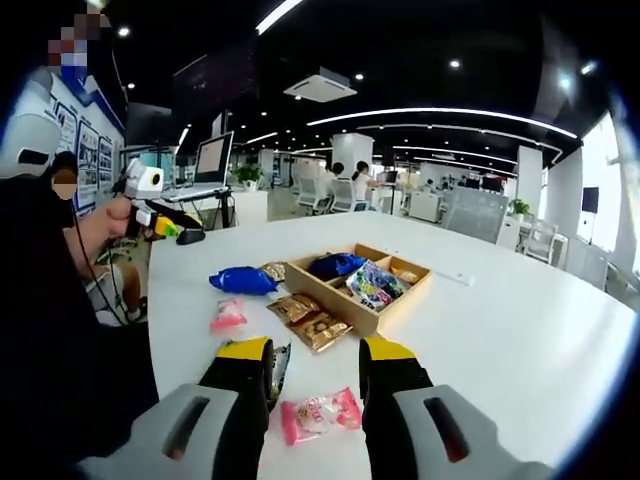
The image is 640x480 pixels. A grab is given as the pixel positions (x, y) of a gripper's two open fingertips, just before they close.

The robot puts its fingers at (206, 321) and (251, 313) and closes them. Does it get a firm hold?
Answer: Yes

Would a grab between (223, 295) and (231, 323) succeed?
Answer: No

